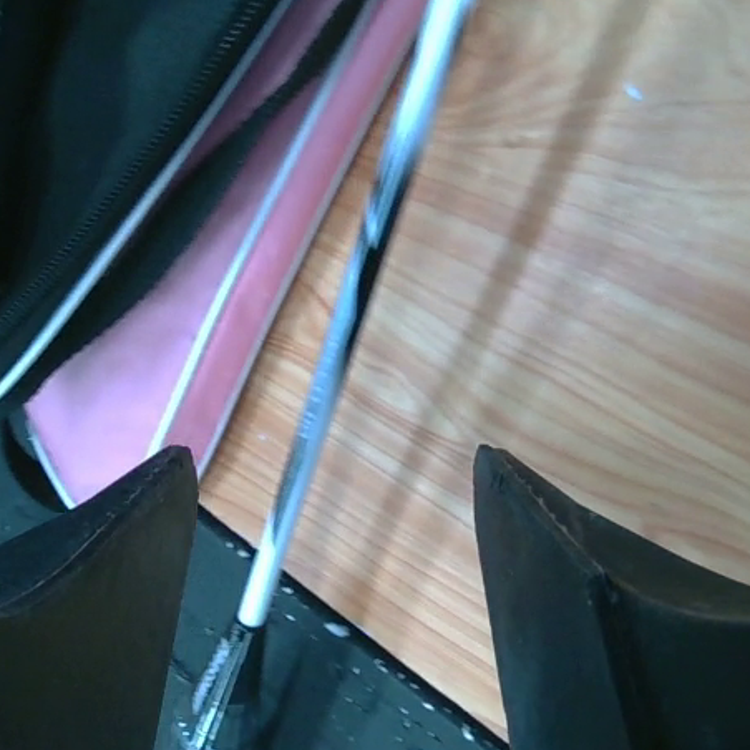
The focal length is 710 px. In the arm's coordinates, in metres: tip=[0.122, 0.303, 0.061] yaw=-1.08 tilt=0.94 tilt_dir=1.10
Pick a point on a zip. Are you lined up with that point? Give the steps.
Zip: pixel (150, 156)
Spot straight below the gripper: (435, 420)
Offset right in the picture ≈ -0.039 m
Offset up in the picture ≈ 0.065 m
Picture right, in the arm's axes = (cos(yaw), sin(yaw)) = (cos(-1.08), sin(-1.08)) = (0.471, -0.882)
Picture up, in the arm's axes = (-sin(yaw), cos(yaw)) = (0.882, 0.471)
Move = offset right * picture right + offset up * picture up = -0.039 * (0.471, -0.882) + 0.065 * (0.882, 0.471) = (0.039, 0.065) m
Goal = tip + move = (0.122, 0.303) + (0.039, 0.065) = (0.161, 0.368) m
Length of the move = sqrt(0.039^2 + 0.065^2) = 0.076 m
Lined up (within 0.02 m)? 0.076 >= 0.02, so no
